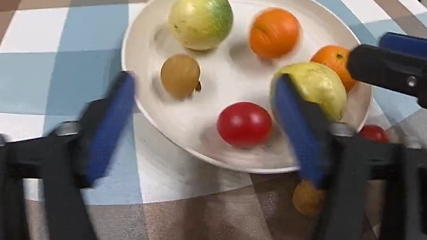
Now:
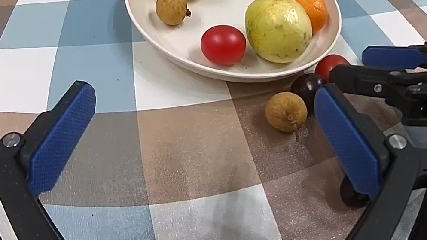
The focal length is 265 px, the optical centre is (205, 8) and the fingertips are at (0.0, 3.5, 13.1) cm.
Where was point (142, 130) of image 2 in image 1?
[150, 224]
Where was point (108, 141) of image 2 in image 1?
[113, 236]
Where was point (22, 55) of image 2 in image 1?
[5, 121]
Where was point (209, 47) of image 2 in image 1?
[227, 129]
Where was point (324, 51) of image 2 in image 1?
[359, 122]
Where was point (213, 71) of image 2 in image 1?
[231, 163]
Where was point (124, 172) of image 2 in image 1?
out of view
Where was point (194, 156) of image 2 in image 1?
out of view
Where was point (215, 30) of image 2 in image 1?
[234, 109]
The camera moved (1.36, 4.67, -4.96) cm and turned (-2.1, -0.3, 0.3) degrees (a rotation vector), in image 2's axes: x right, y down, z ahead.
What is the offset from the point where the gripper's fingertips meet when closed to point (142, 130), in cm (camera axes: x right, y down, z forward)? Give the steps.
In image 1: (150, 224)
Lens distortion: too large to triangulate
Depth by eye ≈ 18.4 cm
Right of the camera ≈ -4.8 cm
Down from the camera ≈ 9.4 cm
From the fingertips = (right, down, depth) - fingertips = (-4.8, 9.4, 18.4) - (0.0, 3.5, 13.1) = (-4.8, 5.9, 5.3) cm
If I closed now, would that point be between the fingertips? no
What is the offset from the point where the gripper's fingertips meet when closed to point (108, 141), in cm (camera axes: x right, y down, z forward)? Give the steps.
In image 1: (113, 236)
Lens distortion: too large to triangulate
Depth by eye ≈ 17.1 cm
Right of the camera ≈ -7.2 cm
Down from the camera ≈ 10.0 cm
From the fingertips = (right, down, depth) - fingertips = (-7.2, 10.0, 17.1) - (0.0, 3.5, 13.1) = (-7.2, 6.5, 4.0) cm
If I closed now, would that point be between the fingertips? no
